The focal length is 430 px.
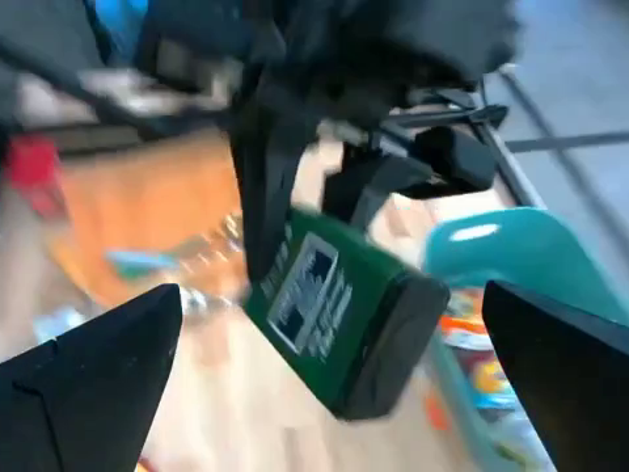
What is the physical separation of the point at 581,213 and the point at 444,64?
1.994 meters

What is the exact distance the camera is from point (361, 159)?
8.51 inches

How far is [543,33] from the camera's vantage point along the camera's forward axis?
2604mm

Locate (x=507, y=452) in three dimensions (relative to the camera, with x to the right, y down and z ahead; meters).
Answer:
(0.186, 0.209, 0.414)

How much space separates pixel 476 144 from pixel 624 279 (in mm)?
1836

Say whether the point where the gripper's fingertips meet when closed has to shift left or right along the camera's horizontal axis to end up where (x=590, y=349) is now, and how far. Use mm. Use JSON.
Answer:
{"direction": "right", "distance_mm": 43}

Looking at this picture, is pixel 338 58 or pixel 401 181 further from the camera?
pixel 401 181

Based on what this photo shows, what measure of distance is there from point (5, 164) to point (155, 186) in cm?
21.0

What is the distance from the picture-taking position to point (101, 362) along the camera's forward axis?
71 millimetres

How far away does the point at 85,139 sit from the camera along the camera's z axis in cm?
62.3

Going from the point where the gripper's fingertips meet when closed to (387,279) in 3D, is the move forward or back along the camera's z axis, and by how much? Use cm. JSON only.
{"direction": "forward", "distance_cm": 3.5}

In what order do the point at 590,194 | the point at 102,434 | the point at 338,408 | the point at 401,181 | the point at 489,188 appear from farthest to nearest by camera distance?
the point at 590,194
the point at 489,188
the point at 401,181
the point at 338,408
the point at 102,434

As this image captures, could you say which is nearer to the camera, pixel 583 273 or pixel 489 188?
pixel 489 188

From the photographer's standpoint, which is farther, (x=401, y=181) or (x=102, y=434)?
(x=401, y=181)

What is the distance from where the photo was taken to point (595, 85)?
7.684ft

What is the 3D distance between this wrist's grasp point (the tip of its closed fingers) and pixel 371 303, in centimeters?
3.9

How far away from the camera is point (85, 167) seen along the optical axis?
60.2 centimetres

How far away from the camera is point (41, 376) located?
0.061 metres

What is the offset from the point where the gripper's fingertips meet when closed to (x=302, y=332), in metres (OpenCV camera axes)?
(-0.013, 0.019, 0.056)

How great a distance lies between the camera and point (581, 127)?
2133mm

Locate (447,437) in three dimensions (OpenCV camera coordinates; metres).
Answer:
(0.143, 0.216, 0.460)

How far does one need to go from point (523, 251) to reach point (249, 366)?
0.359 meters

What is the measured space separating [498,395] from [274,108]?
1.189 ft

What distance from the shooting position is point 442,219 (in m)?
0.622

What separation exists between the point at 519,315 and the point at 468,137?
14.3 cm

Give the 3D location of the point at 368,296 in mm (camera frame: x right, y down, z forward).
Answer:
(19, 21, 148)

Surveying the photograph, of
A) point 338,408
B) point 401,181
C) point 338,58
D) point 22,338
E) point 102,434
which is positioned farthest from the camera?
point 22,338
